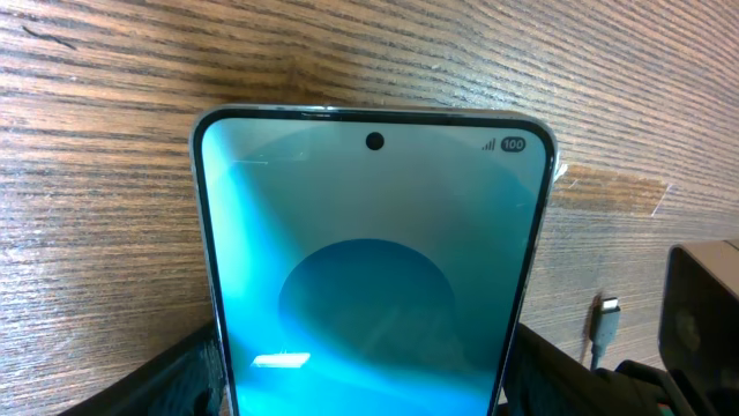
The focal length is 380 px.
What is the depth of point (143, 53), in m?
0.07
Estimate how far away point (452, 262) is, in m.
0.07
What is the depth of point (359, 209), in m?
0.07
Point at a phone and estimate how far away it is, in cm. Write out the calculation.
Location: (371, 207)
Opposite edges: (207, 260), (531, 260)
Size in pixels = 531 - 207 = 324 px
Actual size ≈ 6.4 cm
Distance = focal length × actual size / size in pixels = 380 × 6.4 / 324 = 7.5 cm
